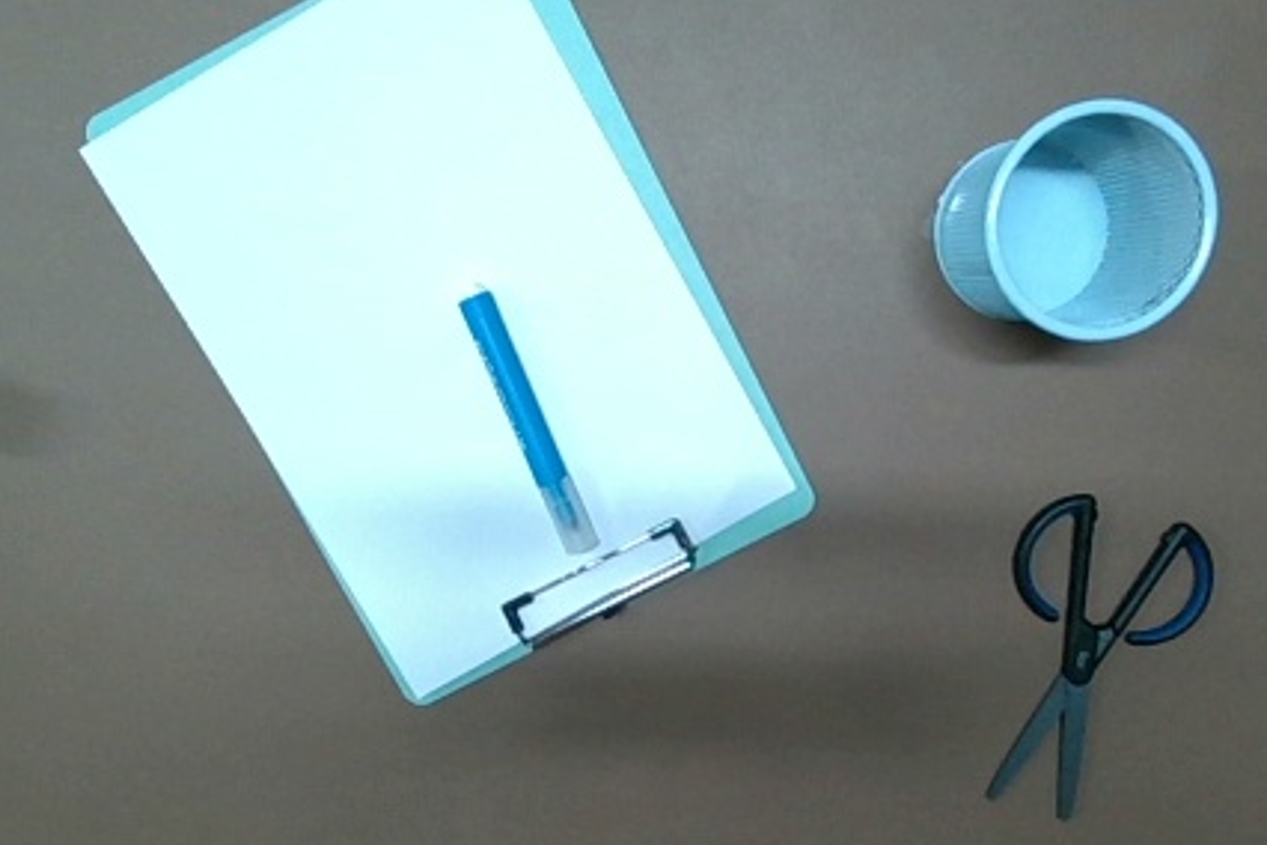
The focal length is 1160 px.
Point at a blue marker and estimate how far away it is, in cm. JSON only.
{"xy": [486, 316], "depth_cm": 52.2}
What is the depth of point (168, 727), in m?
0.57
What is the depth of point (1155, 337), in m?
0.54
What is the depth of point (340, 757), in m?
0.57
